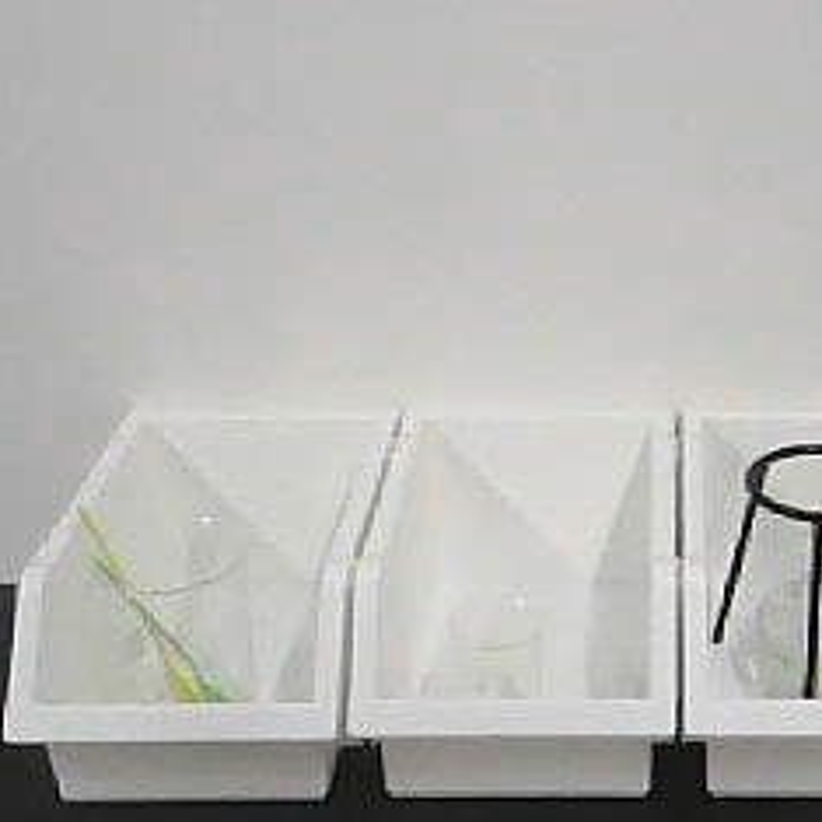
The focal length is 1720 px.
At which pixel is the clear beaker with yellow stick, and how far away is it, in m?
(190, 606), 0.994 m
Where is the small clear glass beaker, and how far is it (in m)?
(498, 627), 0.972 m
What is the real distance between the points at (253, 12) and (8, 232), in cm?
19.1
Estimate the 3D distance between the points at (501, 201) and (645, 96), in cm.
9.7
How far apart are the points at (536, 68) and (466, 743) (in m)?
0.356
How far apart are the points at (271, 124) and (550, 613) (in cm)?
31.9
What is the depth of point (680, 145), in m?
0.931
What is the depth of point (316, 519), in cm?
99.8
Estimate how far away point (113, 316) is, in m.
0.964
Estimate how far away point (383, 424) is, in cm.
97.6
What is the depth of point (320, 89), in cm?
91.0
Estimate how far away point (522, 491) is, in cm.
100.0
